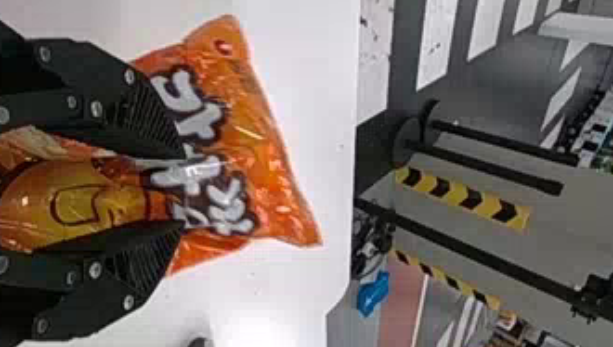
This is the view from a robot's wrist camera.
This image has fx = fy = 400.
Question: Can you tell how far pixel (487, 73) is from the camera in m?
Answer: about 3.30 m

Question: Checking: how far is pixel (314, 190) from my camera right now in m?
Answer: about 0.55 m

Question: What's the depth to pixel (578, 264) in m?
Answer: about 2.00 m

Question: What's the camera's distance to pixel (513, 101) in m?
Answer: about 4.29 m

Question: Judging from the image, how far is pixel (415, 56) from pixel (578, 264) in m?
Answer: about 1.37 m

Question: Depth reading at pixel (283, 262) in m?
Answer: about 0.55 m

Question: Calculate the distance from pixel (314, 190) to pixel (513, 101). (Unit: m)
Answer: about 4.40 m

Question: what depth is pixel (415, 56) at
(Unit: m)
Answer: about 2.24 m

